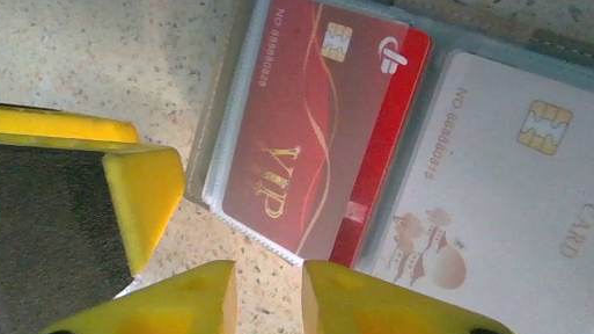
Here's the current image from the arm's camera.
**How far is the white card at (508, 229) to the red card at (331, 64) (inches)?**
2.7 in

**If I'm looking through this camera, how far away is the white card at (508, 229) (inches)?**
4.6 in

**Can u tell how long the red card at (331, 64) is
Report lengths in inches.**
3.3 in

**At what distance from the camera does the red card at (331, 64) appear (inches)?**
5.7 in

